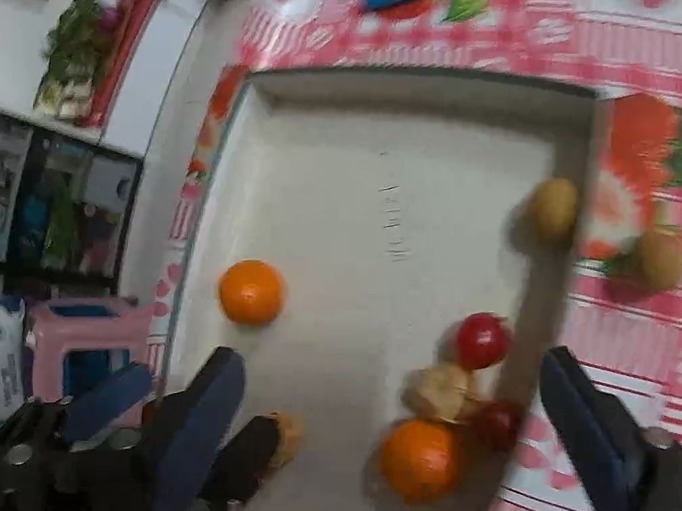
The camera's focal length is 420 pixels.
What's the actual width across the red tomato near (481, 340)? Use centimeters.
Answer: 2.4 centimeters.
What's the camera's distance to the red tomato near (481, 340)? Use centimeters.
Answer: 15.9 centimeters.
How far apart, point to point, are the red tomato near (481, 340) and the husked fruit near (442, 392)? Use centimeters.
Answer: 2.6 centimeters.
